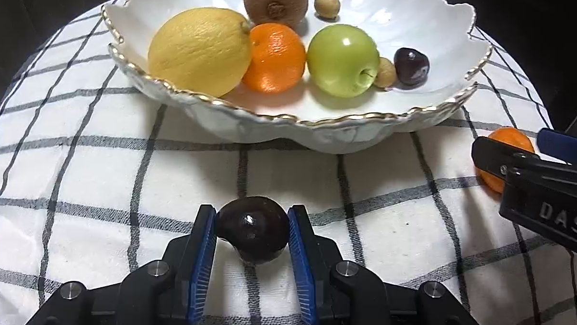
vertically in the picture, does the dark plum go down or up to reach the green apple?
Up
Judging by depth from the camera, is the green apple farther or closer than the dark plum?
Farther
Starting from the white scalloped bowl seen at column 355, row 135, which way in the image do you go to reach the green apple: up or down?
Up
